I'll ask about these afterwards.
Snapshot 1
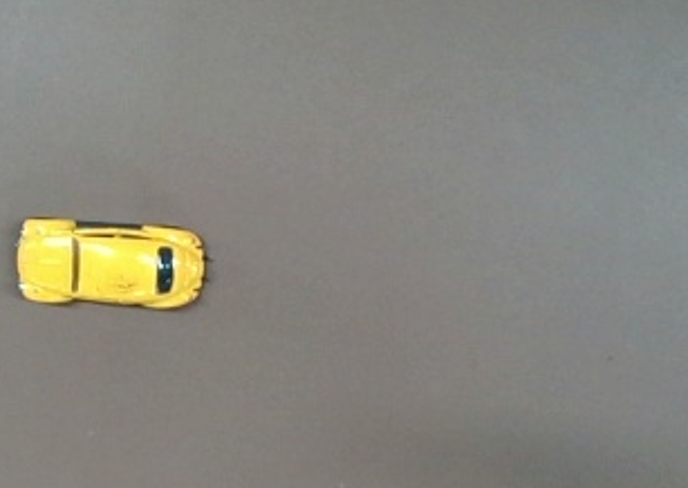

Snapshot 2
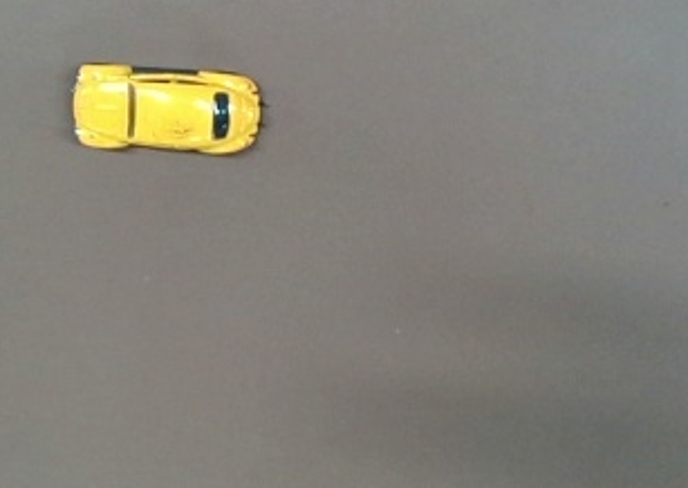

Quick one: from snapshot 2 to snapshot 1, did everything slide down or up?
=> down
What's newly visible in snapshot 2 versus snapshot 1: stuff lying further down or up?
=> down
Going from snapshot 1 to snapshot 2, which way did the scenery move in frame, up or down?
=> up
